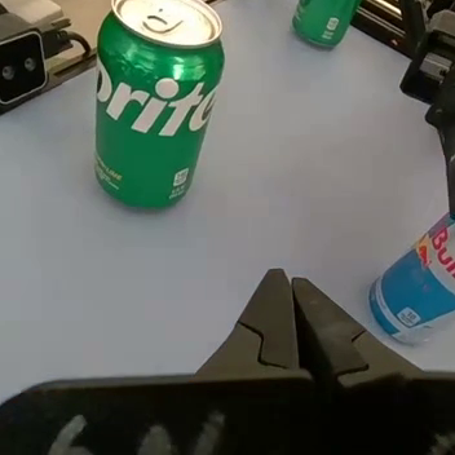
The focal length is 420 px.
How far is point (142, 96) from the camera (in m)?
0.21
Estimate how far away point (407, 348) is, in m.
0.28
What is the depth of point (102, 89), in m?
0.22
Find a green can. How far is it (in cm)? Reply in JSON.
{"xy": [160, 62], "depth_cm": 19.7}
